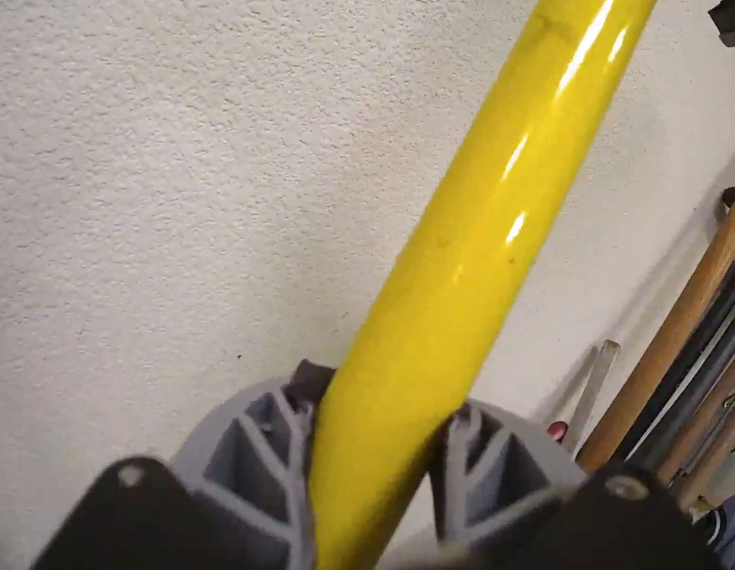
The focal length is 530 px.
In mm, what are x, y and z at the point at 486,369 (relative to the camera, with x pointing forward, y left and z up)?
(566, -128, -93)

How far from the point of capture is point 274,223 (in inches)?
13.62

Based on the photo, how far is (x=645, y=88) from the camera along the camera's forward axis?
482 mm

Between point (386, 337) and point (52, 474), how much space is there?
0.351 m

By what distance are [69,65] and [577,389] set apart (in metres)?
0.691

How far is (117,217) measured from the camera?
292 millimetres

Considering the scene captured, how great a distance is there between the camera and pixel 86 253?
0.293 meters

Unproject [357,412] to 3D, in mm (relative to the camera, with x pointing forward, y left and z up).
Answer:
(107, 2, -26)

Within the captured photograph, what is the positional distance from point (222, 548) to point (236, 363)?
0.328 metres

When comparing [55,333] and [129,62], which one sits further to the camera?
[55,333]

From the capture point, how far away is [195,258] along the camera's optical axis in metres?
0.329

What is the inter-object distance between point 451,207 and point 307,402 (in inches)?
1.99

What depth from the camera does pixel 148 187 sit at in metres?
0.292

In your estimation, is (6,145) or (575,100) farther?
(6,145)

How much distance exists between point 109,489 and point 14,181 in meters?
0.244

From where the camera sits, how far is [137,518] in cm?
7.3

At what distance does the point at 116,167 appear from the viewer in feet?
0.913

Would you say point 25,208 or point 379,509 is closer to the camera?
point 379,509

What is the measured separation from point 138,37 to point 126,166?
0.070 metres

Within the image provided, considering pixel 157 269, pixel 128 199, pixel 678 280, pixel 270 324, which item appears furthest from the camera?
pixel 678 280

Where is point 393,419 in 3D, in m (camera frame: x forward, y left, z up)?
(0.106, -0.005, -0.027)

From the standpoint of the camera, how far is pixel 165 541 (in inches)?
2.72

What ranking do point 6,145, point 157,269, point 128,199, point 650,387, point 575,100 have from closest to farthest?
1. point 575,100
2. point 6,145
3. point 128,199
4. point 157,269
5. point 650,387
